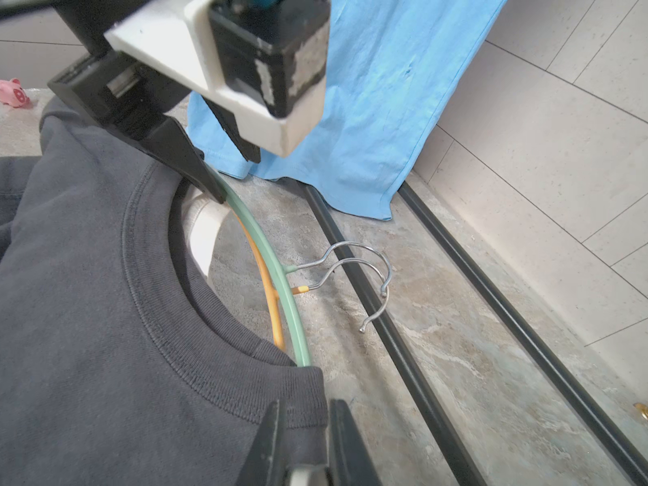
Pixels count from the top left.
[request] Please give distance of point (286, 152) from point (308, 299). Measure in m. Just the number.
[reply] 0.216
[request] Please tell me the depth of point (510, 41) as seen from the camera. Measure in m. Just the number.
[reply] 0.385
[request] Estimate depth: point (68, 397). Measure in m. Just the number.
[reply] 0.101
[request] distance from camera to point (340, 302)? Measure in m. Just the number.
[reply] 0.325
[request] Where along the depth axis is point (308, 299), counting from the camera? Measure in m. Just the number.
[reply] 0.317
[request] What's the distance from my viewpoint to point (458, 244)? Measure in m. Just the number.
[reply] 0.447
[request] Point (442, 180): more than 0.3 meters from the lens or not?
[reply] Yes.
